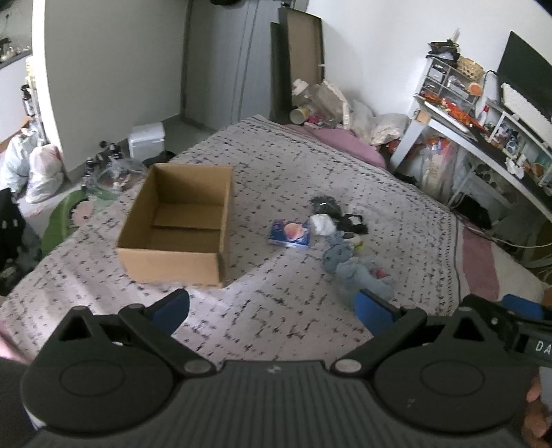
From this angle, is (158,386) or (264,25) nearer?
(158,386)

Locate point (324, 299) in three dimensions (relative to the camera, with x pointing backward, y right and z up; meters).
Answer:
(-0.396, 0.081, -0.111)

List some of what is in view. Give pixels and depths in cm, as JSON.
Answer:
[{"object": "patterned bedspread", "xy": [276, 172], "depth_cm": 61.4}, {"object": "white crumpled cloth", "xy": [323, 223], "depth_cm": 47.9}, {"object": "cluttered white desk", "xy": [483, 128], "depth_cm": 69.9}, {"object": "pink pillow", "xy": [345, 141], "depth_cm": 79.4}, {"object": "blue tissue pack", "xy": [291, 233], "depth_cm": 45.8}]

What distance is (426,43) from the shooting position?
27.75 inches

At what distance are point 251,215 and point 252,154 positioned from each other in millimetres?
218

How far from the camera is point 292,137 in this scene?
73.4cm

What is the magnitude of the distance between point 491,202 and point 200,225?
4.282 ft

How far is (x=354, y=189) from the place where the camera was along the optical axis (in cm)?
62.1

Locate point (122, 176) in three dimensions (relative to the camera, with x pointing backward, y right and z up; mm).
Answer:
(-1104, -753, 266)

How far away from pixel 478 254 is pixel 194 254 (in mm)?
706

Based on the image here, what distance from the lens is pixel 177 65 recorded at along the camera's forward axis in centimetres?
132.6

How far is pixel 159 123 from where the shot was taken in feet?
4.356

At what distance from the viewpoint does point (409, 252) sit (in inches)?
19.60

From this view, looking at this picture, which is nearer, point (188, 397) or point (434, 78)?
point (188, 397)

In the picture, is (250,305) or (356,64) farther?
(356,64)

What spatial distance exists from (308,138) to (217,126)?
3.381 feet

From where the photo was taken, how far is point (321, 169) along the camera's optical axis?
0.649 meters

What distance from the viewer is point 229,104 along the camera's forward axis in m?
1.411
